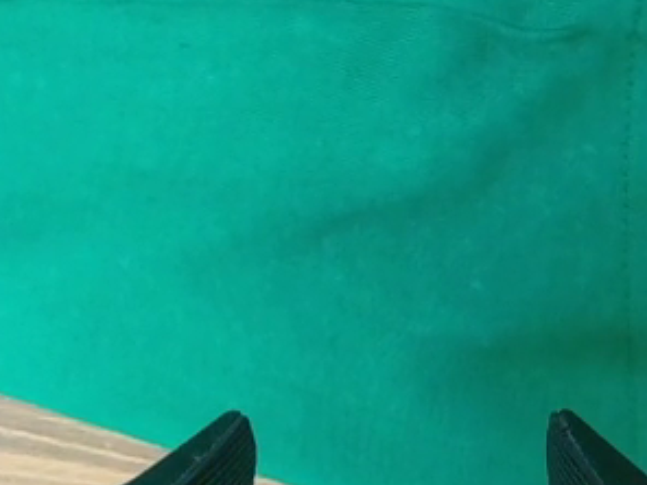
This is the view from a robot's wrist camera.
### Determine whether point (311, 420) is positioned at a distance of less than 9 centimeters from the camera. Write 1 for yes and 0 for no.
0

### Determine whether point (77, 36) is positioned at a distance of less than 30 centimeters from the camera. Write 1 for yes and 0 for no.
1

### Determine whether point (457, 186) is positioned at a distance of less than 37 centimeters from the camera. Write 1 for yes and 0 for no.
1

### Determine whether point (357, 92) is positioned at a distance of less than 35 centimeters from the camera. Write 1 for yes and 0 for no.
1

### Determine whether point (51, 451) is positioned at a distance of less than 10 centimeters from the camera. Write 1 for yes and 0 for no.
0

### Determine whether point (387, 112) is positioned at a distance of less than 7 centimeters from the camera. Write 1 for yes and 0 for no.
0

